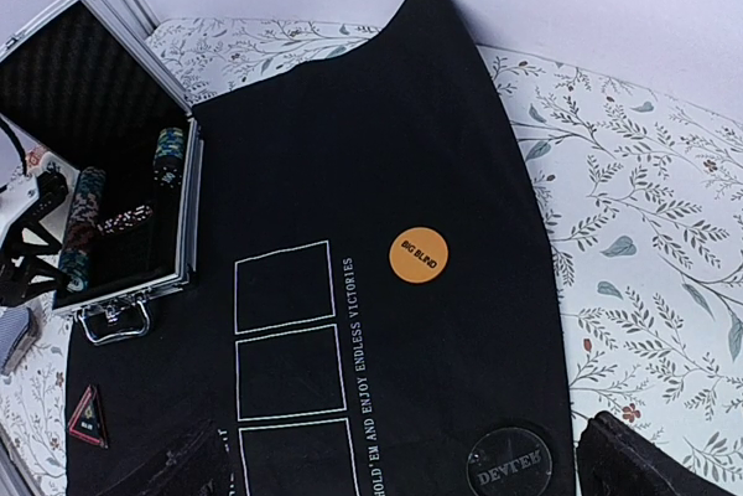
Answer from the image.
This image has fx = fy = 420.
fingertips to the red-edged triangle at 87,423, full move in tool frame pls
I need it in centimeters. Left: 32.5 cm / down: 23.4 cm / forward: 14.8 cm
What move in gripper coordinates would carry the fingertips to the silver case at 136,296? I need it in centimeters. Left: 25.3 cm / down: 12.1 cm / forward: 23.0 cm
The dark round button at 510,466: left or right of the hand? Right
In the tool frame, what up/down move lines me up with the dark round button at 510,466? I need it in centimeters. Down: 17.1 cm
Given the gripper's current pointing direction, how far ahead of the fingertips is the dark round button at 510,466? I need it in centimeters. 9.9 cm
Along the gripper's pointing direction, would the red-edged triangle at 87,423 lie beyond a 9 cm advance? Yep
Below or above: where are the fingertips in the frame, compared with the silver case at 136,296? Below
